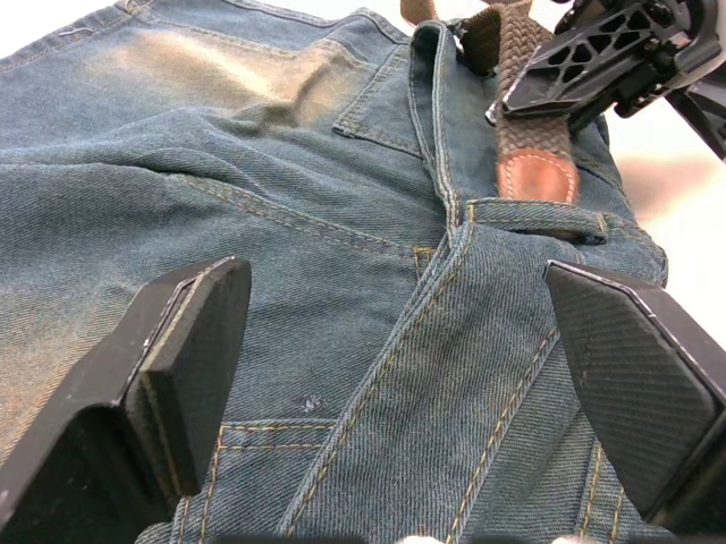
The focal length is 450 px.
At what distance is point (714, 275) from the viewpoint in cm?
21.1

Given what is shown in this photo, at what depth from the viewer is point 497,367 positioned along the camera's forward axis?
0.140 m

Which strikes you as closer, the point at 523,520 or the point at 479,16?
the point at 523,520

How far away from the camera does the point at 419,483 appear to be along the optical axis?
0.124 meters

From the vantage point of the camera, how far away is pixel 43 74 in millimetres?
304

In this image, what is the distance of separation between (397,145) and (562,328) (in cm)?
18.8

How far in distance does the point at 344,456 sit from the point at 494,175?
0.494 ft

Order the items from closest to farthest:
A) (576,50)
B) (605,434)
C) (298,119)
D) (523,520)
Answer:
(605,434) < (523,520) < (576,50) < (298,119)

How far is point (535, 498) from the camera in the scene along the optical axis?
12.8cm

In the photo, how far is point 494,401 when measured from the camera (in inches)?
5.32

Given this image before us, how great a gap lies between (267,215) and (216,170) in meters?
0.037

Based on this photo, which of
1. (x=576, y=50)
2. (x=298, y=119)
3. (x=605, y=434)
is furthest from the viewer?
(x=298, y=119)

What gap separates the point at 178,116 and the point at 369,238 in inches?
5.48

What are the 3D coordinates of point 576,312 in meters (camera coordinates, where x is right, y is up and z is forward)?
(0.042, -0.008, 0.086)

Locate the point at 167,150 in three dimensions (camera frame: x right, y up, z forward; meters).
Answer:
(-0.094, 0.058, 0.215)

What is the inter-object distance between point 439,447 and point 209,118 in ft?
0.731

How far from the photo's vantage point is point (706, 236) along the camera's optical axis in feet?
0.767

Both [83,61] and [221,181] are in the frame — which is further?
[83,61]

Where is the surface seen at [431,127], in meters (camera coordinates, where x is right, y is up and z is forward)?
(0.042, 0.085, 0.266)

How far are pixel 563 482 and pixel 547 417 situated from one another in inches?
0.72

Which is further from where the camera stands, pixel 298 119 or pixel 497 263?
pixel 298 119

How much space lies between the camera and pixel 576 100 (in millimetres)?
193

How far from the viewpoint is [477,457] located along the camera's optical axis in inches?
5.00
